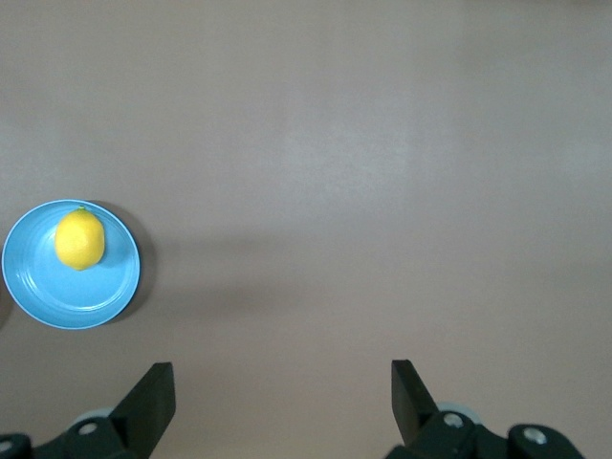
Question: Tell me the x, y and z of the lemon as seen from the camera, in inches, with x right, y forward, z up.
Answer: (-12.6, 20.3, -0.2)

